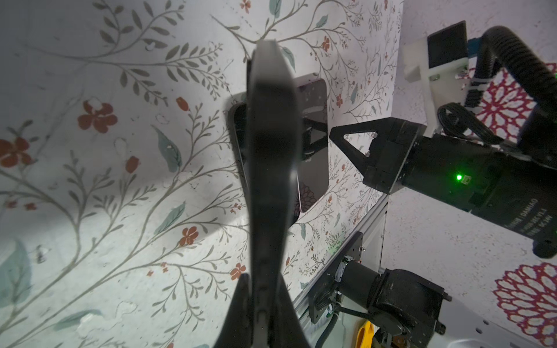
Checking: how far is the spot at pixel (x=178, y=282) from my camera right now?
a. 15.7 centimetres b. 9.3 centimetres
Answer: a. 15.7 centimetres
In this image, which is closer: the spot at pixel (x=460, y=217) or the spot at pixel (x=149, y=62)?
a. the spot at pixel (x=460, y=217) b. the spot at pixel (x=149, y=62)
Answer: b. the spot at pixel (x=149, y=62)
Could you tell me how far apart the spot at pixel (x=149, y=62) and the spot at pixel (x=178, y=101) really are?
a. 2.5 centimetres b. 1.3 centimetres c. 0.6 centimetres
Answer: a. 2.5 centimetres
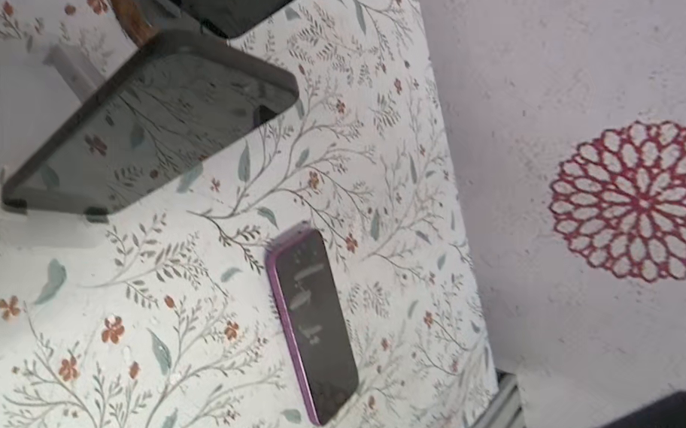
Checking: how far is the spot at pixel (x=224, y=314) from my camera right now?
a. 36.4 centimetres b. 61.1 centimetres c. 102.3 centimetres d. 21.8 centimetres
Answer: a. 36.4 centimetres
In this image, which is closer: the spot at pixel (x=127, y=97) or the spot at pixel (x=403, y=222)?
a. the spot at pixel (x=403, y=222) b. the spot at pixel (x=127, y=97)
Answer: b. the spot at pixel (x=127, y=97)
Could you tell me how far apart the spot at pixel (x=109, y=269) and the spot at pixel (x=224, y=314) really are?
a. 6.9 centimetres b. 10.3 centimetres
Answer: b. 10.3 centimetres
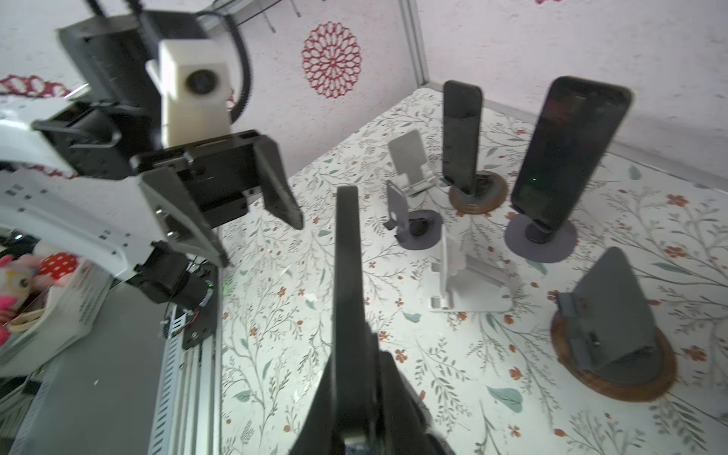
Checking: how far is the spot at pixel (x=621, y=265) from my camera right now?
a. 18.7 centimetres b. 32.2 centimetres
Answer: a. 18.7 centimetres
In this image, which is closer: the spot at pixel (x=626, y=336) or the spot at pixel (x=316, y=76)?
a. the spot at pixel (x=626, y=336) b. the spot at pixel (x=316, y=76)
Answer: a. the spot at pixel (x=626, y=336)
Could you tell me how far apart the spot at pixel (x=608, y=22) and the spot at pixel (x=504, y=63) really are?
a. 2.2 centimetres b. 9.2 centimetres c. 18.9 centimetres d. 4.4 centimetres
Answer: c. 18.9 centimetres
